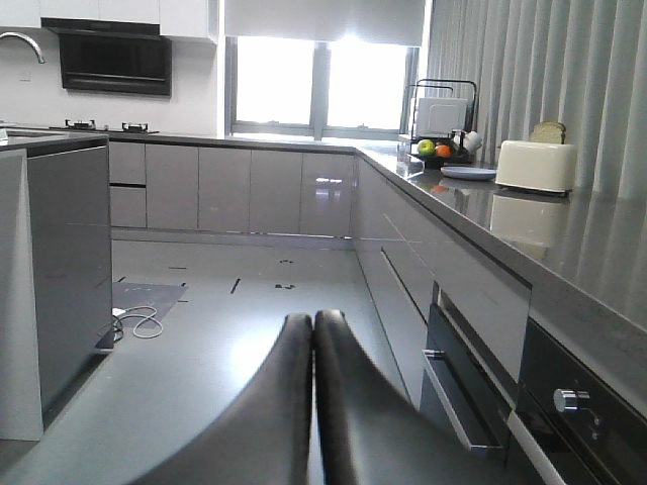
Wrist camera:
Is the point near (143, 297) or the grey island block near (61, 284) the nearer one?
the grey island block
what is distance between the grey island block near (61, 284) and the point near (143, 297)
roughly 3.7 feet
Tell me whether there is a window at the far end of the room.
Yes, there is a bright window at the far end of the room.
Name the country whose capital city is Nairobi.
Kenya
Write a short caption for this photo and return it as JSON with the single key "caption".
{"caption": "A sleek grey and white kitchen with long counters and a bright window"}
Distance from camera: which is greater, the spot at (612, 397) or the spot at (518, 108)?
the spot at (518, 108)
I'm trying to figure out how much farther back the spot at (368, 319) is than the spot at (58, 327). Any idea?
roughly 3.1 feet
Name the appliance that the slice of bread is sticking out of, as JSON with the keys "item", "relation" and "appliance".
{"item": "slice of bread", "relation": "in", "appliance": "toaster"}
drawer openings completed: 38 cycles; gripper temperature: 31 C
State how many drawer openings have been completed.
38 cycles
